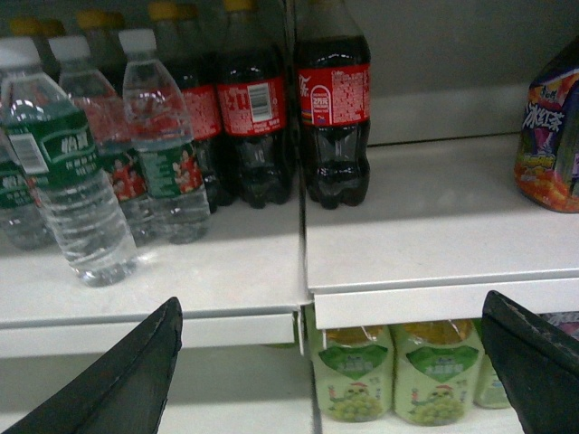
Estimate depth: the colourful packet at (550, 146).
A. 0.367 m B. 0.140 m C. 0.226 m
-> A. 0.367 m
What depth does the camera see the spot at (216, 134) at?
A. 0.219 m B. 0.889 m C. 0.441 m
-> C. 0.441 m
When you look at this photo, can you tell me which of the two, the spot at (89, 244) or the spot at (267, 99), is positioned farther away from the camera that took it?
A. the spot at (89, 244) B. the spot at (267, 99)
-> B. the spot at (267, 99)
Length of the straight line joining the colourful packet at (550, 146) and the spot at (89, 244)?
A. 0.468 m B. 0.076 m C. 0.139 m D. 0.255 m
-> A. 0.468 m
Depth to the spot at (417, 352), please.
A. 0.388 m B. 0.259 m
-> A. 0.388 m
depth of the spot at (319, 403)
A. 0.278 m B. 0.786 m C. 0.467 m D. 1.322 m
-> C. 0.467 m
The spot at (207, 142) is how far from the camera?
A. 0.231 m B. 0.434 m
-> B. 0.434 m
